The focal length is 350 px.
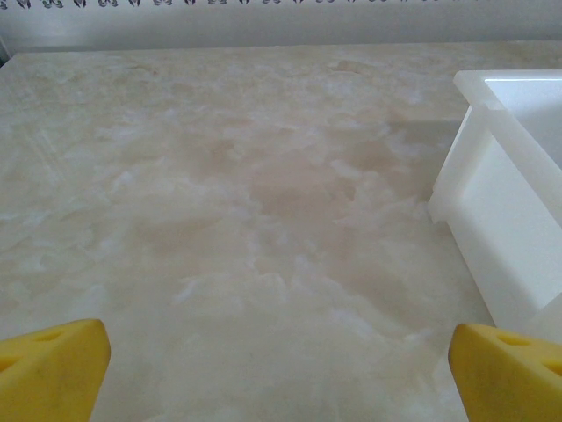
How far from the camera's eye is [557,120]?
0.628 feet

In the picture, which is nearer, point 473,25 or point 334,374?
point 334,374

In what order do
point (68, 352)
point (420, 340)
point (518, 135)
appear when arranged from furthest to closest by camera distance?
point (420, 340) → point (518, 135) → point (68, 352)

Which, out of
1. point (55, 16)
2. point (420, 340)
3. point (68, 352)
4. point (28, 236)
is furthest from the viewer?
point (55, 16)

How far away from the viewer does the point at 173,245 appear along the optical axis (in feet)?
0.660

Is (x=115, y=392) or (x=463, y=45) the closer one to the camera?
(x=115, y=392)

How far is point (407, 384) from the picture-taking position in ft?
0.491

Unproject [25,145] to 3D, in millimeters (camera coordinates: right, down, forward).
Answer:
(-195, -53, 267)

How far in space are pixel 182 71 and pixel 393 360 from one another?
32.0 cm

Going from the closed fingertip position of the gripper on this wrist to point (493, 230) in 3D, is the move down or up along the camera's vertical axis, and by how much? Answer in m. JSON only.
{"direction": "up", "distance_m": 0.026}

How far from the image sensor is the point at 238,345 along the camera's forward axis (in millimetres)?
162

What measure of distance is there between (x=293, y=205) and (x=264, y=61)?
209 millimetres

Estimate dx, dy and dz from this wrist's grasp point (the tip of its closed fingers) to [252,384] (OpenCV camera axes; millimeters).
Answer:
(-11, 40, 56)

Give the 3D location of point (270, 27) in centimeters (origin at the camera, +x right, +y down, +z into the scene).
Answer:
(-0.5, -21.6, 39.8)

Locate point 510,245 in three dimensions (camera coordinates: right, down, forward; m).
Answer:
(0.103, 0.014, 0.149)

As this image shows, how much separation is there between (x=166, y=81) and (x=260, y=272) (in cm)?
23.8

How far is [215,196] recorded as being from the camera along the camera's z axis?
0.747 feet

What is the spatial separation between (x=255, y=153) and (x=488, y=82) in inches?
5.95

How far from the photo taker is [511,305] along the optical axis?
0.495 ft

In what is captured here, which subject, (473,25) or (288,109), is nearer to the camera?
(288,109)

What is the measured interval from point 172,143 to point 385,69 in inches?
8.91

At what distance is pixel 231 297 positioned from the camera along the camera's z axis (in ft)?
0.586

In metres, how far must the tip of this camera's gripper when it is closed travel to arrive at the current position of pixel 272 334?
0.075

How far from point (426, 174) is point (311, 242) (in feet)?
0.340

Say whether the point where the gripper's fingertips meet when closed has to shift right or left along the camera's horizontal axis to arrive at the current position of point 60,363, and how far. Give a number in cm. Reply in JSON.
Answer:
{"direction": "left", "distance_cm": 4.8}

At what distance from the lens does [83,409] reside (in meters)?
0.084

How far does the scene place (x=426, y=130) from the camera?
276 mm
